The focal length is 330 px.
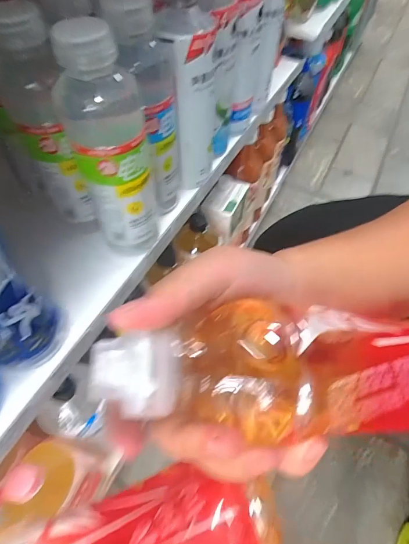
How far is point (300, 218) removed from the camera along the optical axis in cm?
42.7

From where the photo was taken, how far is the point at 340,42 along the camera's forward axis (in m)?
0.965

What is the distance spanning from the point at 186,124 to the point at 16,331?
0.862 ft

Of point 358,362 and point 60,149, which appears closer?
point 358,362

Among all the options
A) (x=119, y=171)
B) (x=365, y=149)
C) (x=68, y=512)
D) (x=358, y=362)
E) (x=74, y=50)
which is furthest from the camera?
(x=365, y=149)

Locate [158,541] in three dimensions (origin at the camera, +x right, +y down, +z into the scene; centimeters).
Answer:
(-2.2, 12.9, 15.6)

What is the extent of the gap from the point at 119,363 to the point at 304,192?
1.010 meters

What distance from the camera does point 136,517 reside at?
167 mm

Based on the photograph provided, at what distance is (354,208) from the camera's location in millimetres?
414

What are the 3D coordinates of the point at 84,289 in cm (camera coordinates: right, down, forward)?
(-12.8, 1.8, 35.1)

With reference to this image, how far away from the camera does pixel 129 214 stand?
1.030 ft

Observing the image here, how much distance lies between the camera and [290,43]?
0.657 m

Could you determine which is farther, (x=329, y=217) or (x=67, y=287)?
(x=329, y=217)

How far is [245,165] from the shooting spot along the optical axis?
62.5 cm

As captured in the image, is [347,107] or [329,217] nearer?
[329,217]

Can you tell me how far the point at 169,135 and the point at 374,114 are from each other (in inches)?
58.17

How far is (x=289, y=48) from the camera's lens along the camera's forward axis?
26.25 inches

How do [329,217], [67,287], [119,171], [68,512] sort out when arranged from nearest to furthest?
[68,512] → [119,171] → [67,287] → [329,217]

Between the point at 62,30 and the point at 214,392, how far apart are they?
241mm

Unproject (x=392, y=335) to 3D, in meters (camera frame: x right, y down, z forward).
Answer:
(0.092, 0.031, 0.160)

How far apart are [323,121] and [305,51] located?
0.599 metres

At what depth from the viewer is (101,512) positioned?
0.552 ft

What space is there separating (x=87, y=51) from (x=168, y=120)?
0.358 feet
